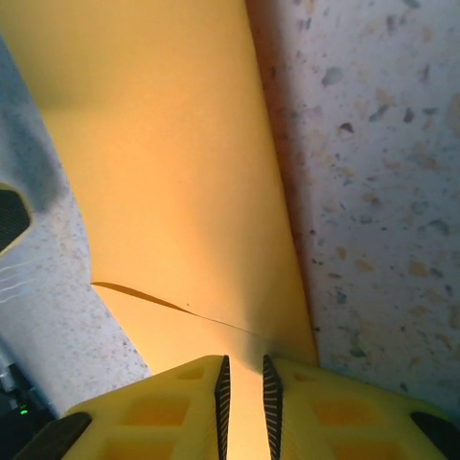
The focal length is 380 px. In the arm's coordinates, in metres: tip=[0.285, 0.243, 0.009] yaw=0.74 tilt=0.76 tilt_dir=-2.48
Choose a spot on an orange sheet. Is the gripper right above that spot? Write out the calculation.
Orange sheet: pixel (175, 144)
Going straight down, the gripper lands at: (259, 365)
Offset right in the image ≈ -0.022 m
Offset up in the image ≈ 0.053 m
Image right, in the arm's axes = (cos(yaw), sin(yaw)) = (cos(0.74), sin(0.74)) = (0.738, 0.674)
Image up, in the arm's axes = (-sin(yaw), cos(yaw)) = (-0.674, 0.738)
Move = offset right × image right + offset up × image up = -0.022 × (0.738, 0.674) + 0.053 × (-0.674, 0.738) = (-0.052, 0.024) m
Goal = tip + move = (0.285, 0.243) + (-0.052, 0.024) = (0.233, 0.267) m
Distance to move = √((-0.052)² + 0.024²) = 0.057 m
Lined up (within 0.02 m)? 0.057 ≥ 0.02, so no
